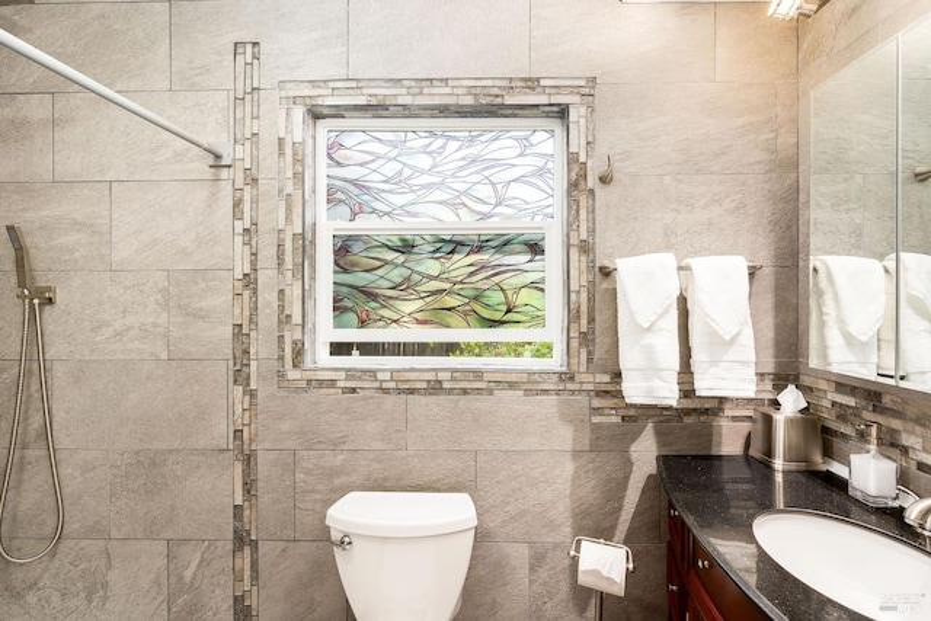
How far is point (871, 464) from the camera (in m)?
1.222
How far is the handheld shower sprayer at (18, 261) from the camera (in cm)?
172.5
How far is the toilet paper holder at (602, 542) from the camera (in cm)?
146.5
